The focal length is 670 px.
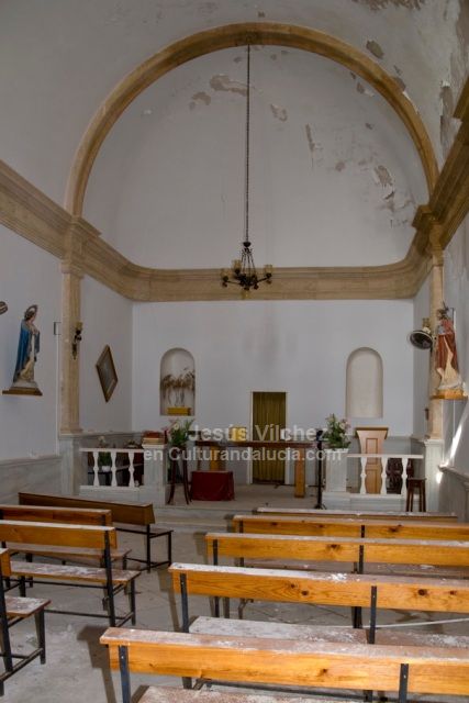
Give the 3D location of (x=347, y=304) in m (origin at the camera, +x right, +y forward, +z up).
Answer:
(2.50, 14.81, 1.03)

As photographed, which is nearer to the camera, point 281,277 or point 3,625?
point 3,625

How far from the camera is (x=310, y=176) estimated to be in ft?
48.0

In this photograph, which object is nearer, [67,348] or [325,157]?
[67,348]

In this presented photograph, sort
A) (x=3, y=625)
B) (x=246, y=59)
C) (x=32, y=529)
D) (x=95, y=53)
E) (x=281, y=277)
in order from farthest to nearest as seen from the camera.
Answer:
(x=281, y=277) > (x=246, y=59) > (x=95, y=53) > (x=32, y=529) > (x=3, y=625)

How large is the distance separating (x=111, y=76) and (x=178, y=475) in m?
7.68

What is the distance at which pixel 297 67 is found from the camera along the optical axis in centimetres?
1265

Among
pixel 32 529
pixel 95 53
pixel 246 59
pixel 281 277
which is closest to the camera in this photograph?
pixel 32 529

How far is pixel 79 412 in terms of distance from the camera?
12.0m

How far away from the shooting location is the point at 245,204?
14984 mm

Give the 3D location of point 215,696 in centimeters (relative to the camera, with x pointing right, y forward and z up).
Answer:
(-8, 293, -151)

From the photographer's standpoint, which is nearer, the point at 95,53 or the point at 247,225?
the point at 95,53

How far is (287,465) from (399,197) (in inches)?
246

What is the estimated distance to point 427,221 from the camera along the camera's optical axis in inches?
426

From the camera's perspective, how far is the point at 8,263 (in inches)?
378

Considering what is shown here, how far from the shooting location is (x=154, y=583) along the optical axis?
7.11 metres

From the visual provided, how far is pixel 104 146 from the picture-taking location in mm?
12664

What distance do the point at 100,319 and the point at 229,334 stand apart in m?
3.12

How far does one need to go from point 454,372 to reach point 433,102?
4134 millimetres

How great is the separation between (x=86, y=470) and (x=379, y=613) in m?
6.97

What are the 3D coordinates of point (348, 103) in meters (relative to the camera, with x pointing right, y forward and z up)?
(2.23, 13.13, 4.84)

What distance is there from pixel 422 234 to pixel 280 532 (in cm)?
735

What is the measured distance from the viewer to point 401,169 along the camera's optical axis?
13.8m
